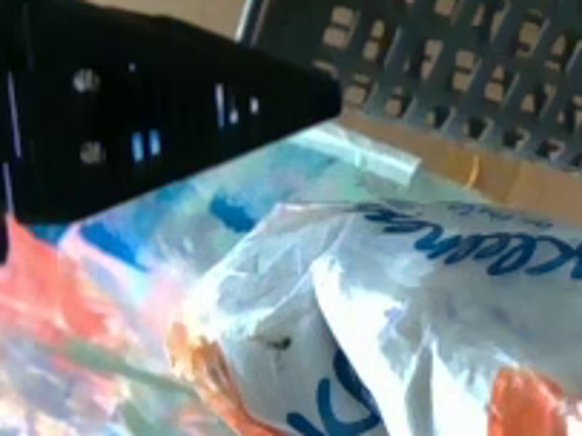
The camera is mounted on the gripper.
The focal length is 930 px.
Input: Verify: pixel column 147, row 420 has smaller depth from the camera than the orange Kleenex pack @ column 480, row 405.
1: Yes
2: No
Output: 2
Input: Nearer to camera: pixel column 399, row 4, or pixel column 90, row 377?
1: pixel column 90, row 377
2: pixel column 399, row 4
Output: 2
Input: Who is nearer to the camera, pixel column 543, row 388 or pixel column 35, row 279?
1: pixel column 35, row 279
2: pixel column 543, row 388
Output: 2
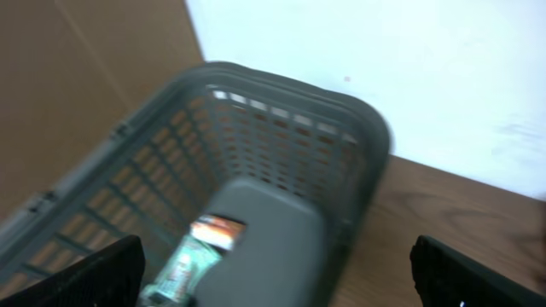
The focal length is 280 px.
Input: Nearer to camera: the green packet @ column 175, row 272, or pixel column 468, row 165?
1: the green packet @ column 175, row 272
2: pixel column 468, row 165
Output: 1
Input: Who is nearer to the camera, the orange-and-white packet @ column 217, row 232 or pixel column 284, row 211?
1: the orange-and-white packet @ column 217, row 232
2: pixel column 284, row 211
Output: 1
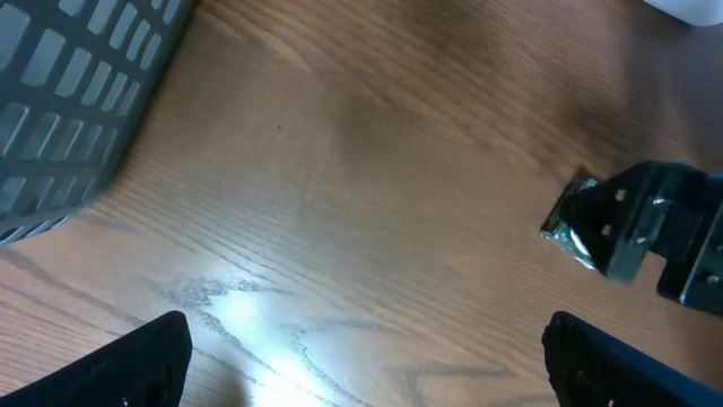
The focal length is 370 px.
Input: Nearer to camera: pixel column 645, row 126, or pixel column 205, row 163?
1: pixel column 205, row 163
2: pixel column 645, row 126
Output: 1
Input: Who is nearer to the camera, pixel column 257, row 327 or pixel column 565, row 369?
1: pixel column 257, row 327
2: pixel column 565, row 369
Output: 2
